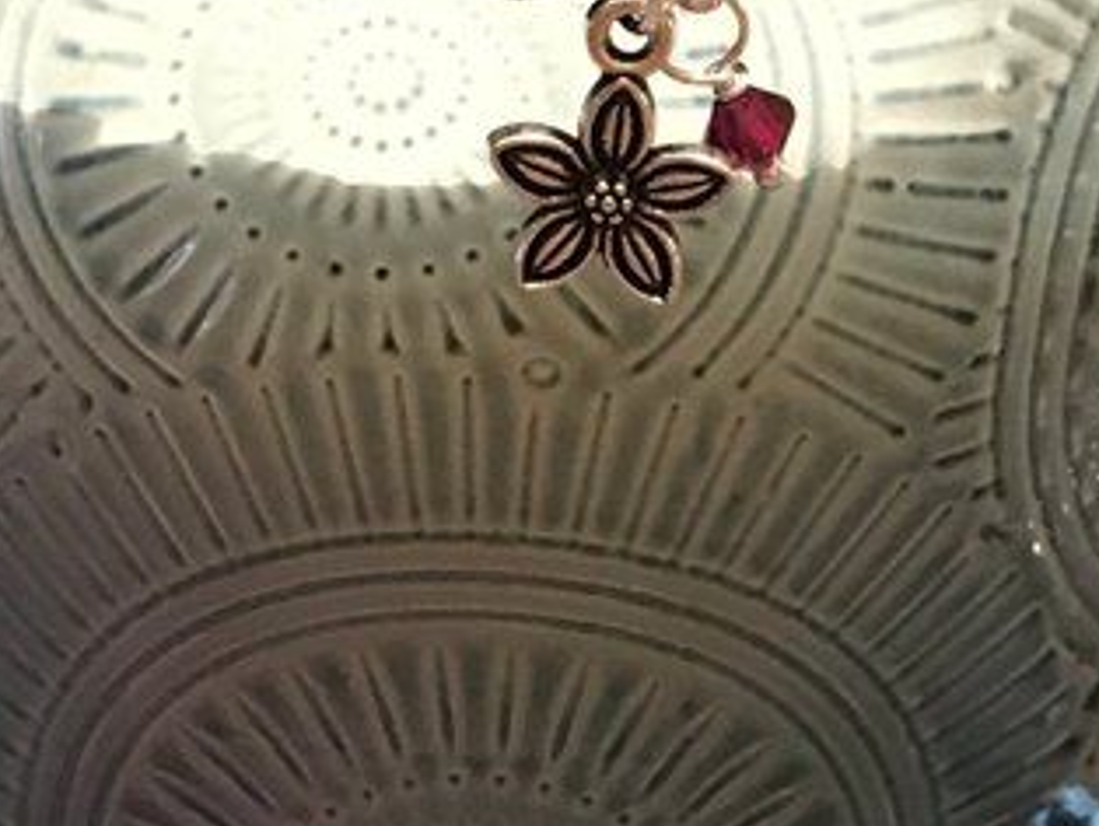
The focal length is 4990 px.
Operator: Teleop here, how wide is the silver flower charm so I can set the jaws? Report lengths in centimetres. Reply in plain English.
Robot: 1.1 centimetres, roughly.
